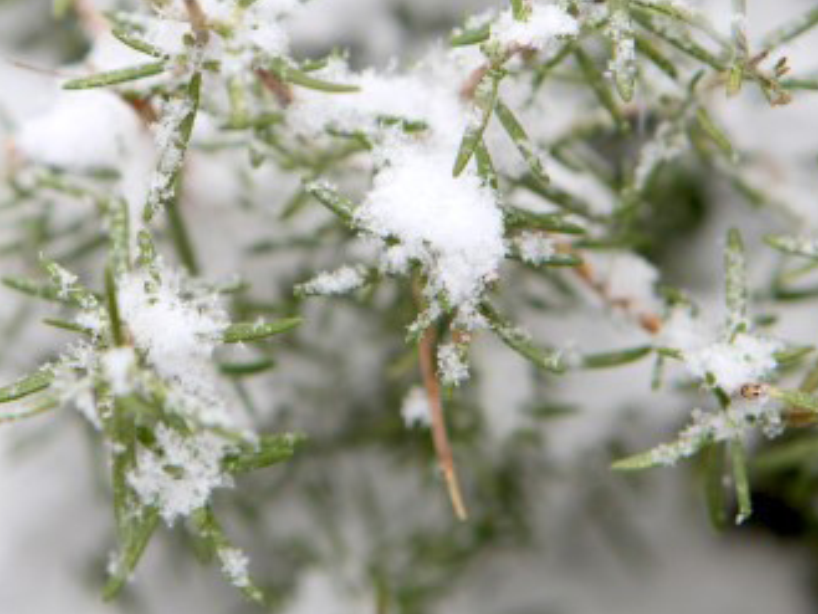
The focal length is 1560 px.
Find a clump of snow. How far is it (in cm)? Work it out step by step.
Pixel: (436, 219)
Edges: (384, 150), (486, 287)
Span in pixels = sqrt((486 - 384)^2 + (287 - 150)^2) = 171 px
Real span: about 2.2 cm
Distance from the camera = focal length * real span / span in pixels = 1560 * 2.2 / 171 = 20.1 cm
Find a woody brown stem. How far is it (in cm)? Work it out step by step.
Pixel: (438, 423)
Edges: (421, 334), (458, 518)
Span in pixels = sqrt((458 - 421)^2 + (518 - 334)^2) = 188 px
Real span: about 2.6 cm
Distance from the camera = focal length * real span / span in pixels = 1560 * 2.6 / 188 = 21.6 cm
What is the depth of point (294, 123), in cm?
21.8
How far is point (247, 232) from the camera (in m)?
0.269
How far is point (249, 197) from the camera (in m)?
0.263
